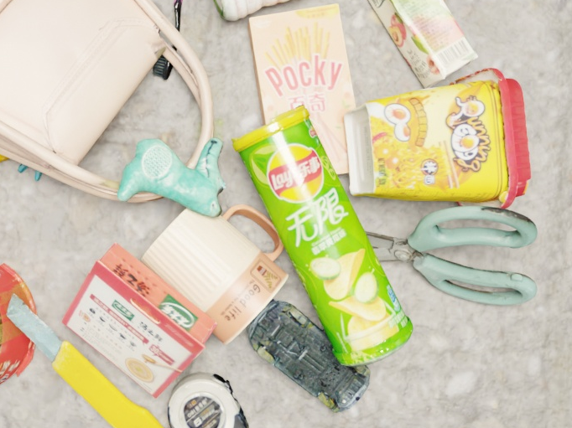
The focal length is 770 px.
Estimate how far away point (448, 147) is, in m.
0.594
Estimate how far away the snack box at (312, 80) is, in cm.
71.1
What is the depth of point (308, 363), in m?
0.677
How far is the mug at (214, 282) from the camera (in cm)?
68.9
